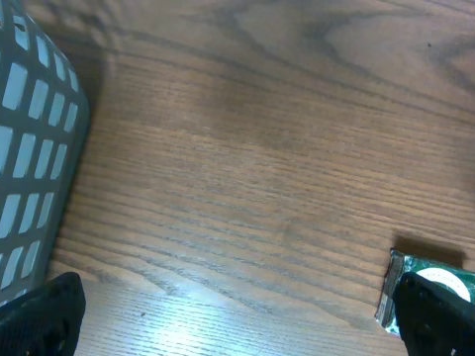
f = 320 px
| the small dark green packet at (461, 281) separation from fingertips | 23.7cm |
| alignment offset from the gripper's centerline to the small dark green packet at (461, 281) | 17.6cm to the right, 10.8cm down |
